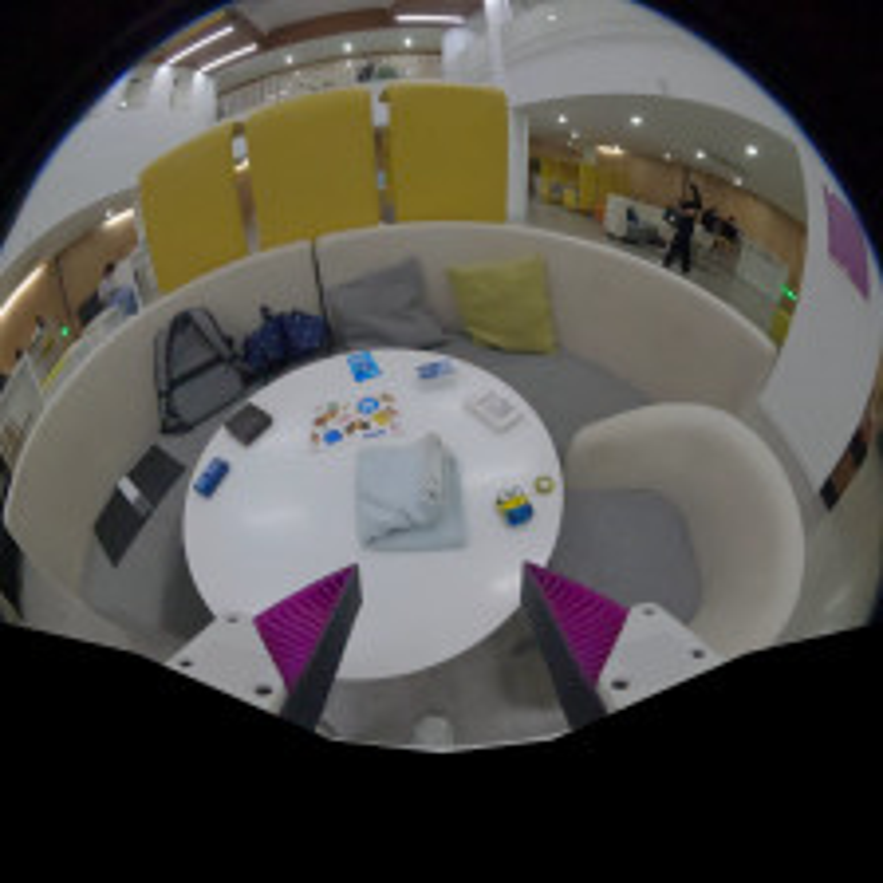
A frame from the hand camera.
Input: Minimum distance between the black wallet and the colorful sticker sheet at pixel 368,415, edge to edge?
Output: 10.9 cm.
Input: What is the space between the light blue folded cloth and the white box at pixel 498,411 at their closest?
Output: 12.3 cm.
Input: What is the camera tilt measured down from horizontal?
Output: 47 deg.
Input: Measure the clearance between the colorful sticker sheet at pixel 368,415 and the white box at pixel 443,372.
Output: 6.1 cm.
